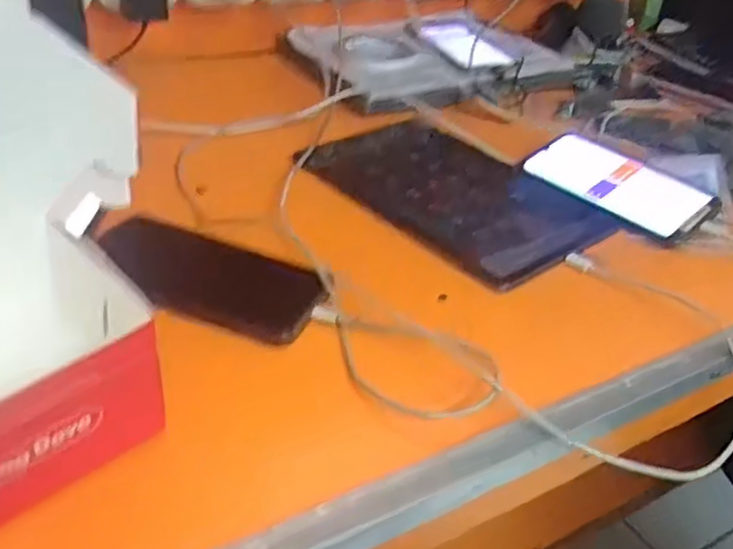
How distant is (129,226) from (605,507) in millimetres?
708

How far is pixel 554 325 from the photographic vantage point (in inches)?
19.68

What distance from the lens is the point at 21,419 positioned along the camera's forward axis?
1.019 ft

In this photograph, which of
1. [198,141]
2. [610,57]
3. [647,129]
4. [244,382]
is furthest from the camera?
[610,57]

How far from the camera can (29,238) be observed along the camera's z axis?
39.9 centimetres

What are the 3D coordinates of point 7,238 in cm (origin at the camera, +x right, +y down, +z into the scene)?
(-18.7, -1.9, 38.9)

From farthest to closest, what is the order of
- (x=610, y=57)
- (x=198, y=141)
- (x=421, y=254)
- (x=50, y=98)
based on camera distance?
(x=610, y=57)
(x=198, y=141)
(x=421, y=254)
(x=50, y=98)

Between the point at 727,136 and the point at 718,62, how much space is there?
0.37 m

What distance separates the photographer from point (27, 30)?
0.35m

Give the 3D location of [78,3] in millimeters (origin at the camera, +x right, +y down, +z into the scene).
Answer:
(-265, -250, 683)

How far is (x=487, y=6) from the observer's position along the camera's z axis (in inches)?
40.05

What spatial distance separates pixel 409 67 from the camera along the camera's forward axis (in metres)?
0.82

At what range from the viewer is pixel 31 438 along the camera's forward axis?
0.32 m

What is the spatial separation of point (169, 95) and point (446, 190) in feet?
1.36

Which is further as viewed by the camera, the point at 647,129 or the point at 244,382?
the point at 647,129

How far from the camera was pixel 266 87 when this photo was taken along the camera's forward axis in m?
0.91

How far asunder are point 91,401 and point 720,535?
1.13 m

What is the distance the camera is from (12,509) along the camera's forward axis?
33.0cm

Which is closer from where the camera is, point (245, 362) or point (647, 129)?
point (245, 362)

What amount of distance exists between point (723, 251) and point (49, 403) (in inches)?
20.05

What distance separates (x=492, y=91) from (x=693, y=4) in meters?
0.53

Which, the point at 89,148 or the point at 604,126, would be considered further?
the point at 604,126

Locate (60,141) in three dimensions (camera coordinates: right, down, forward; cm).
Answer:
(-16.1, -7.0, 39.0)
